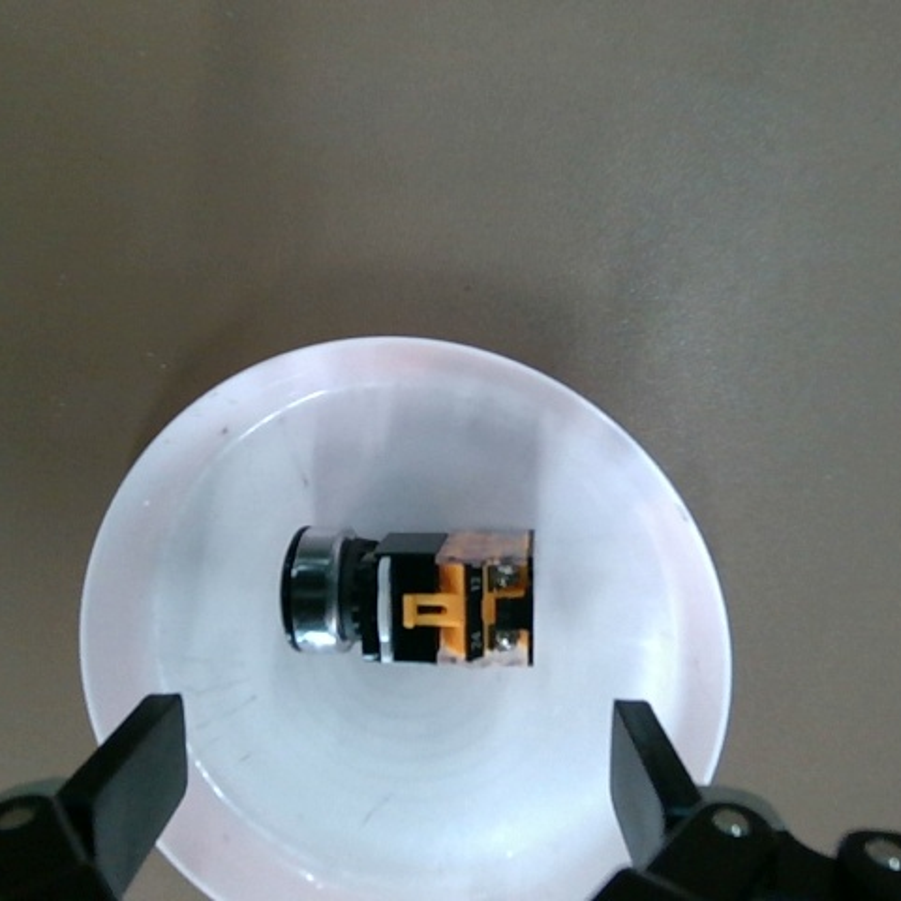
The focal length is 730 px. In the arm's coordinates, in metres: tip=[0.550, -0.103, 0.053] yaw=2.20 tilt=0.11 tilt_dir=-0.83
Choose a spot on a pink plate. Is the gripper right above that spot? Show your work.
Pink plate: pixel (224, 507)
Going straight down, the gripper lands at: (437, 625)
Gap right in the image ≈ -0.064 m
Gap up in the image ≈ 0.036 m
Image right, in the arm's axes = (cos(yaw), sin(yaw)) = (cos(2.20), sin(2.20)) = (-0.589, 0.808)
Image up, in the arm's axes = (-sin(yaw), cos(yaw)) = (-0.808, -0.589)
Move = gap right × image right + gap up × image up = -0.064 × (-0.589, 0.808) + 0.036 × (-0.808, -0.589) = (0.009, -0.073) m
Target = tip + move = (0.550, -0.103) + (0.009, -0.073) = (0.559, -0.176) m
Length of the move = √(0.009² + (-0.073)²) = 0.074 m
Lined up (within 0.02 m)? 0.074 ≥ 0.02, so no
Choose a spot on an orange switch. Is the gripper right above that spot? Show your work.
Orange switch: pixel (412, 599)
Going straight down, the gripper lands at: (437, 625)
Gap right in the image ≈ -0.001 m
Gap up in the image ≈ 0.021 m
Image right, in the arm's axes = (cos(yaw), sin(yaw)) = (cos(2.20), sin(2.20)) = (-0.589, 0.808)
Image up, in the arm's axes = (-sin(yaw), cos(yaw)) = (-0.808, -0.589)
Move = gap right × image right + gap up × image up = -0.001 × (-0.589, 0.808) + 0.021 × (-0.808, -0.589) = (-0.016, -0.013) m
Target = tip + move = (0.550, -0.103) + (-0.016, -0.013) = (0.534, -0.116) m
Length of the move = √((-0.016)² + (-0.013)²) = 0.021 m
Lined up (within 0.02 m)? 0.021 ≥ 0.02, so no
